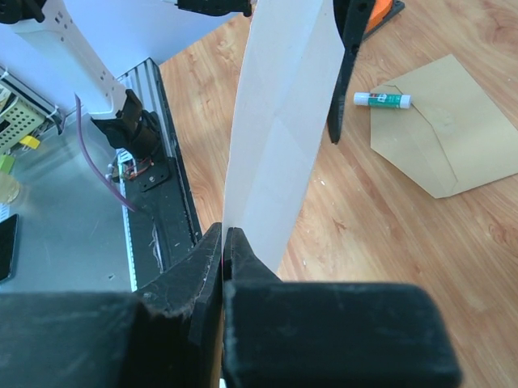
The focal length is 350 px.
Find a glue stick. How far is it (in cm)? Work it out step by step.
Pixel: (381, 99)
Opposite edges: (353, 98), (410, 101)
Apparent size = √((410 − 353)² + (101 − 98)²) = 57 px
Actual size ≈ 8.4 cm
Depth = focal length × actual size ÷ apparent size = 350 × 8.4 ÷ 57 = 51.6 cm
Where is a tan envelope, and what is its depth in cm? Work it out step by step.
Pixel: (452, 133)
Opposite edges: (404, 173), (490, 99)
Apparent size = √((490 − 404)² + (173 − 99)²) = 113 px
Actual size ≈ 15.7 cm
Depth = focal length × actual size ÷ apparent size = 350 × 15.7 ÷ 113 = 48.6 cm
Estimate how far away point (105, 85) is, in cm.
54.9
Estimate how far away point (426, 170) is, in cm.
46.6
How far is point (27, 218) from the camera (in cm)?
80.7
